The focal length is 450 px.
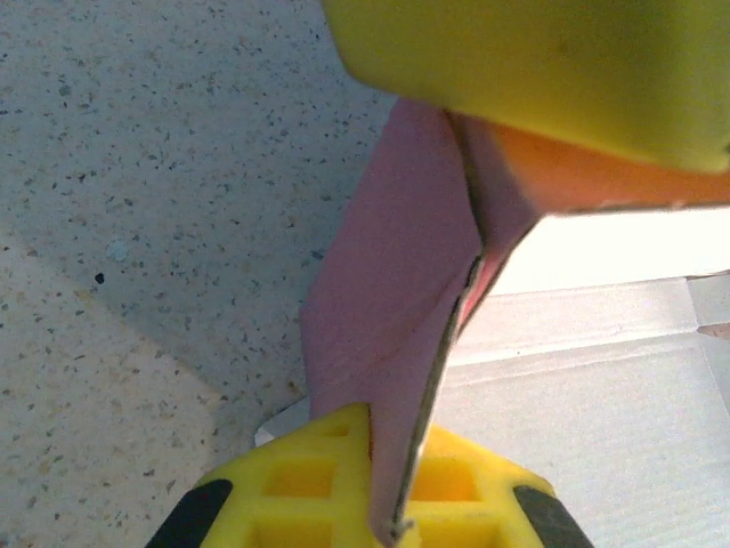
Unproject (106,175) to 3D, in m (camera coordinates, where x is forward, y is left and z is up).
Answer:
(0.166, 0.098, 0.037)

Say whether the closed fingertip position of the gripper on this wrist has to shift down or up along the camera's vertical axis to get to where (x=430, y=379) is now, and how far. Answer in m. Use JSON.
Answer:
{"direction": "up", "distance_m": 0.020}

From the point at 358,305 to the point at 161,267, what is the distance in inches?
3.66

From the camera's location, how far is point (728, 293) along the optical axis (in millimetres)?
233

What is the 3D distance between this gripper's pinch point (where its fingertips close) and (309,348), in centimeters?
6.1

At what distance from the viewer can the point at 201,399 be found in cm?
15.0

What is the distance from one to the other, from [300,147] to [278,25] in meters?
0.07

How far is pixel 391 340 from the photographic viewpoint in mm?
83

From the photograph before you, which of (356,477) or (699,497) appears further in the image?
(699,497)

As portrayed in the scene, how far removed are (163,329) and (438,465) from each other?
0.12 meters

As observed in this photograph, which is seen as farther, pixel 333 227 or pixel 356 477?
pixel 333 227

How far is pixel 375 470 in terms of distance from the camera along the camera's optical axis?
0.07 m

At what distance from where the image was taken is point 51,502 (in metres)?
0.13

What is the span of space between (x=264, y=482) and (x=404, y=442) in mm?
22

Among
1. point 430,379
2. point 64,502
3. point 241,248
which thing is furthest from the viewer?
point 241,248

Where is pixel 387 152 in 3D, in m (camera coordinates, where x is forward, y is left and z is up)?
(0.094, -0.005, 0.025)

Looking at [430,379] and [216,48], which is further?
[216,48]

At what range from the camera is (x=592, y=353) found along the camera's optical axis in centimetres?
19.8

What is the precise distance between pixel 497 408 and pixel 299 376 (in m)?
0.08

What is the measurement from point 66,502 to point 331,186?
14.2 centimetres

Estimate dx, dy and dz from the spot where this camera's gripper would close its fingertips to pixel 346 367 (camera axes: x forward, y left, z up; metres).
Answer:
(0.017, 0.006, 0.011)

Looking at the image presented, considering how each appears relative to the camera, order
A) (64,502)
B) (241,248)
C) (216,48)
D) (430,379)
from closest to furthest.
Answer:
(430,379) < (64,502) < (241,248) < (216,48)

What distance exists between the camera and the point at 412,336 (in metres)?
0.07

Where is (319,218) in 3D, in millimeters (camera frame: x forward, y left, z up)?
(184, 19, 23)

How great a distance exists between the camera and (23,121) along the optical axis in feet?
0.54

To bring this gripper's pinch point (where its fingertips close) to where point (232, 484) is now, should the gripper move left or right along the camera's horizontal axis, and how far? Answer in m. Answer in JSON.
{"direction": "left", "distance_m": 0.020}

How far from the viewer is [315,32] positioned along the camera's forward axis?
216mm
